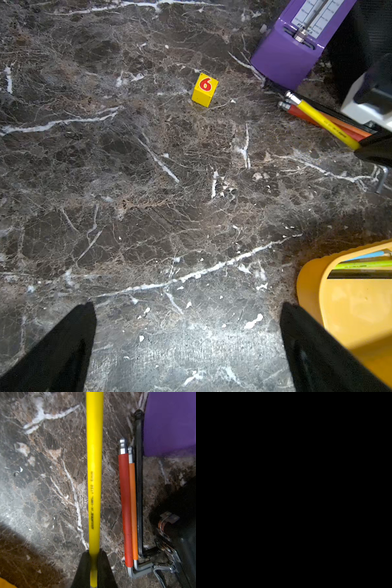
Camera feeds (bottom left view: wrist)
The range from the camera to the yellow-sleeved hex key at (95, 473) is 5.7 centimetres.
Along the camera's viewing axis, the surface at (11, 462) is 12.4 centimetres out.
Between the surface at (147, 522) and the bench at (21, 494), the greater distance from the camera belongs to the surface at (147, 522).
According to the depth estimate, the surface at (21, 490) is 13.3 centimetres from the camera.
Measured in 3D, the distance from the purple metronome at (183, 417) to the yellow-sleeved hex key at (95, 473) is 12.1 centimetres.
